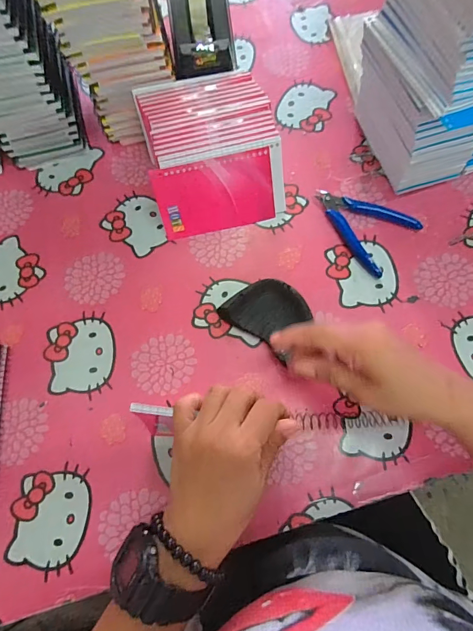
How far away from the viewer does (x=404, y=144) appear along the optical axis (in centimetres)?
38.8

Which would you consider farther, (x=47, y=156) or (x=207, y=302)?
(x=47, y=156)

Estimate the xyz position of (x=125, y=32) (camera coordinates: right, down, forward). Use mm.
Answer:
(-109, -279, 363)

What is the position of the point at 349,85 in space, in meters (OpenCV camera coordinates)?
(0.154, -0.313, 0.502)

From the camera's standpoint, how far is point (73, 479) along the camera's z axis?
354 mm

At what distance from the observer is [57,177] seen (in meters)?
0.467

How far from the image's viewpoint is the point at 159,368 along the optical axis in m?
0.384

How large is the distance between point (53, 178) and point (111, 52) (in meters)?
0.167

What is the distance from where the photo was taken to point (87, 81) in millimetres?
399

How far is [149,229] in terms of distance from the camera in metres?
0.438

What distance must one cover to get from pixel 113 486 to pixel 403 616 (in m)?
0.254

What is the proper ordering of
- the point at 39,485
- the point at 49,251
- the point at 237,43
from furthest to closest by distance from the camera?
the point at 237,43
the point at 49,251
the point at 39,485

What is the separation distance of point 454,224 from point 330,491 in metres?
0.325

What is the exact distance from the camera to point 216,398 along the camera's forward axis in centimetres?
27.8

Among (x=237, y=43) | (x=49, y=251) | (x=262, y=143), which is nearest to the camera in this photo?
(x=262, y=143)

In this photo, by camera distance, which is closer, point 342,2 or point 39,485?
point 39,485

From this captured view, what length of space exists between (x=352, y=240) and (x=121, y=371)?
28.9 cm

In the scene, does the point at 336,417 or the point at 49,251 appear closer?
the point at 336,417

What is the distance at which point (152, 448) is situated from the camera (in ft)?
1.177

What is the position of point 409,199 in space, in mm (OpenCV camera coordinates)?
(206, -138, 439)

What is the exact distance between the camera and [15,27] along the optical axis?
0.336 metres

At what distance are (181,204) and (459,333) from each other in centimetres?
32.8

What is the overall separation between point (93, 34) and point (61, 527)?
47.0 cm
